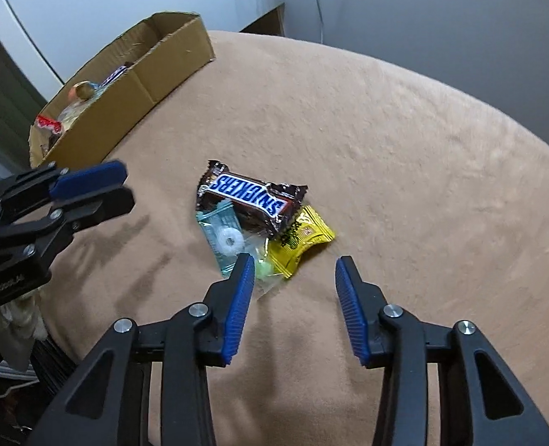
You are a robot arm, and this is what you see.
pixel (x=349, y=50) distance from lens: 0.602 m
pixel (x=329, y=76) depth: 0.215 m
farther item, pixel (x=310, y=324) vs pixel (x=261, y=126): Pixel (x=261, y=126)
